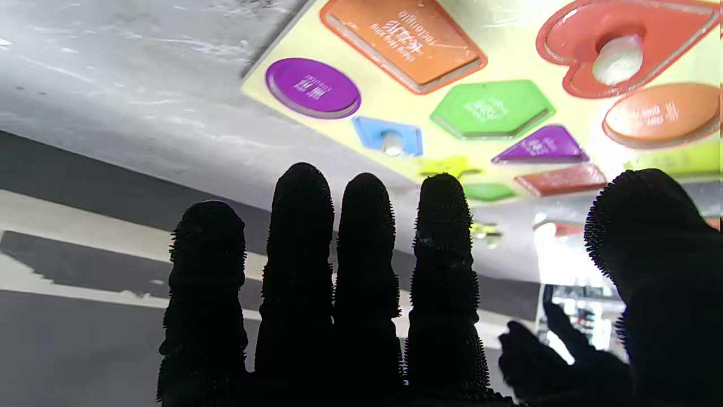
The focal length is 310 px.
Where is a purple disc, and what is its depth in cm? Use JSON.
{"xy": [309, 86], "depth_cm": 15.6}
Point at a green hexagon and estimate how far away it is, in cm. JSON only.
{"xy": [493, 109], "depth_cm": 15.0}
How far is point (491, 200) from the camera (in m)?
0.29
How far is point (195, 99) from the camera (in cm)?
19.7
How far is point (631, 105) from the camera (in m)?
0.13
